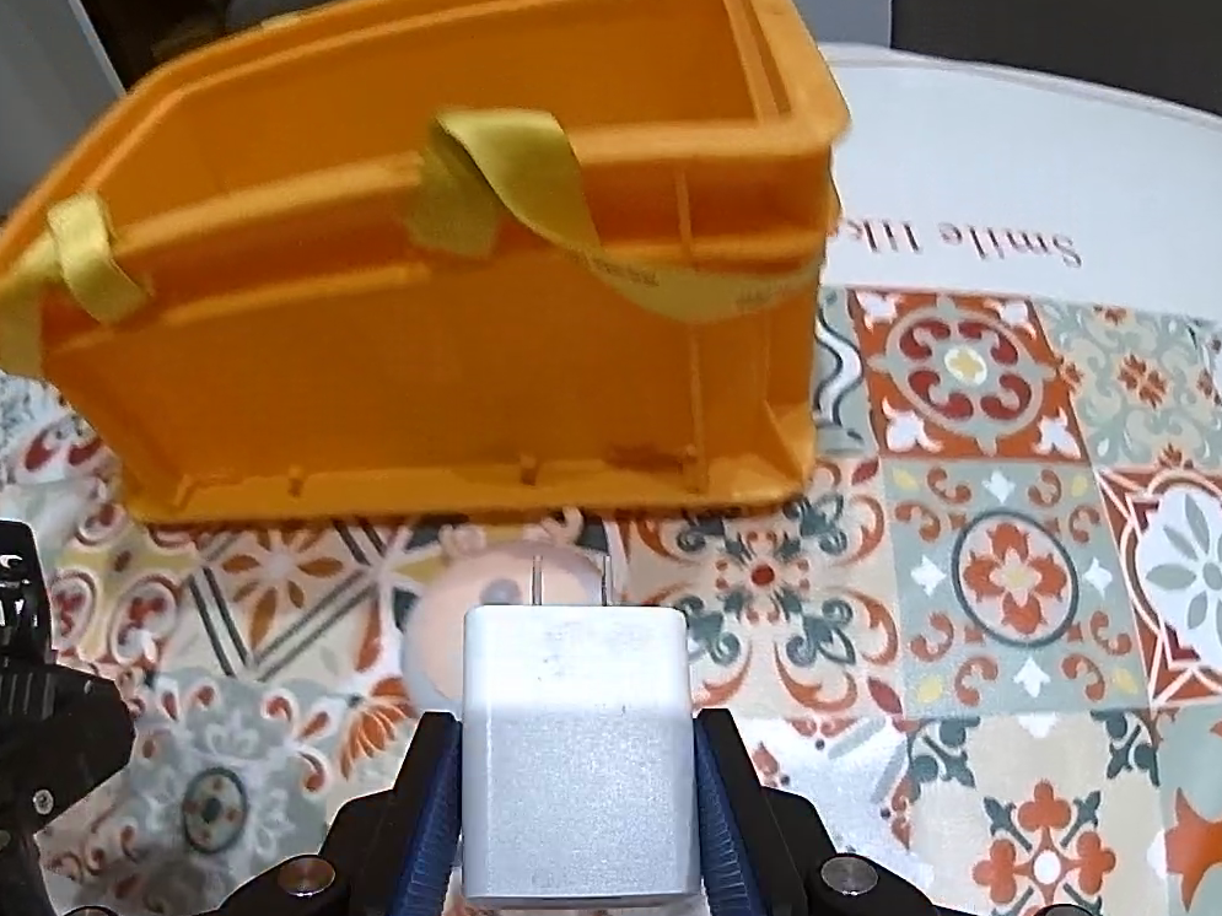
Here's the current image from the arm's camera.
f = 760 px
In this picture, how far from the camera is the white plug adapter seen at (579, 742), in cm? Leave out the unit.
11.1
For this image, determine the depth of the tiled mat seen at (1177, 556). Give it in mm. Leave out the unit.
222
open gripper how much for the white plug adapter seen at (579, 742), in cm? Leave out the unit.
3.5
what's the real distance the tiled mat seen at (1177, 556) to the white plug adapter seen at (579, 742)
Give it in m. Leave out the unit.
0.256
